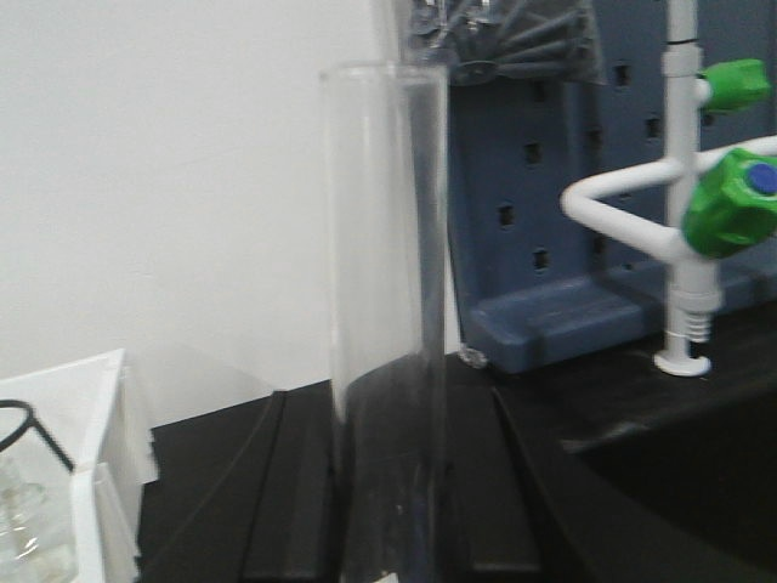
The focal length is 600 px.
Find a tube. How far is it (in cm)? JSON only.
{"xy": [386, 109], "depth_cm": 9.3}
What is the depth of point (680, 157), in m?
0.483
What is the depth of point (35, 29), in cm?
48.4
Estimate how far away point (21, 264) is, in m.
0.530
